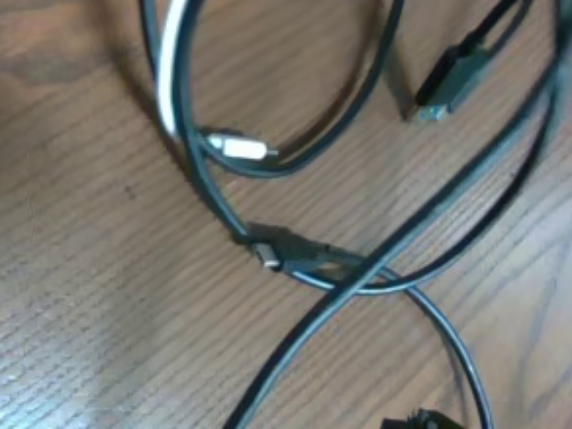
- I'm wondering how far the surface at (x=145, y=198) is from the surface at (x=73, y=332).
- 4.5 cm
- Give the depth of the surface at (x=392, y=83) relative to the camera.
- 27.1 cm
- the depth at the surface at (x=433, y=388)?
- 27.9 cm
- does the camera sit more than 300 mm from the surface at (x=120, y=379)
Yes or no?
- no
